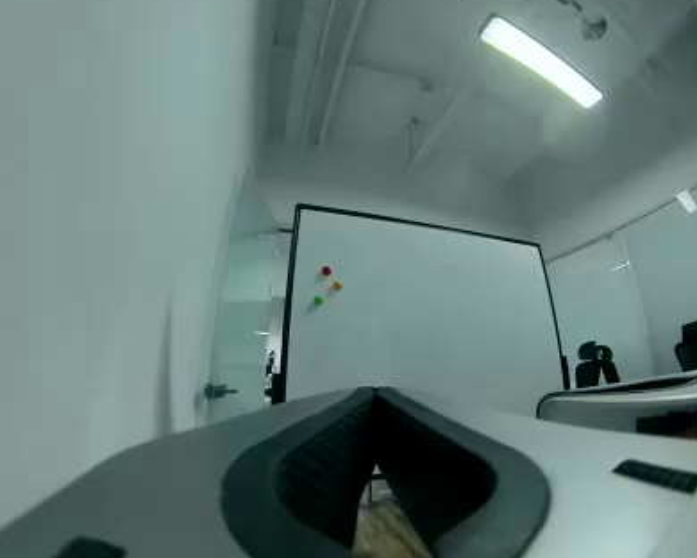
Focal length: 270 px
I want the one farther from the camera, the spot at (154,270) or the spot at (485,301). The spot at (485,301) sits farther back.
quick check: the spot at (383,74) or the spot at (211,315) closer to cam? The spot at (211,315) sits closer.
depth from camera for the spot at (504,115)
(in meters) 2.32 metres.
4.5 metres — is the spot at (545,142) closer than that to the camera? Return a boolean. True
